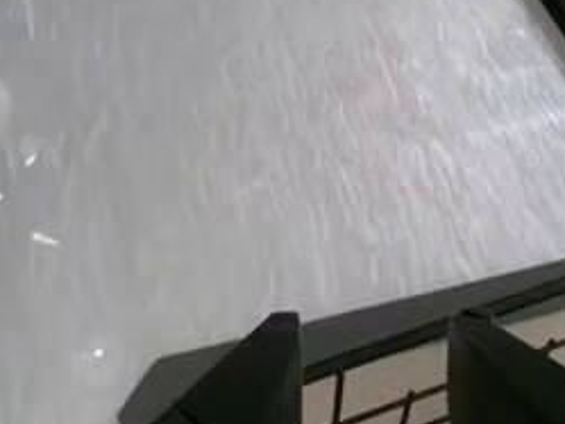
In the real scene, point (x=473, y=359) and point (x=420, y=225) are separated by 0.281 m, point to point.
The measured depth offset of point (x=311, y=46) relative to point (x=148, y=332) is 0.102 m.
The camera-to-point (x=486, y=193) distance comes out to 0.379 m.
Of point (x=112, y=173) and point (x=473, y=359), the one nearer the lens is point (x=473, y=359).
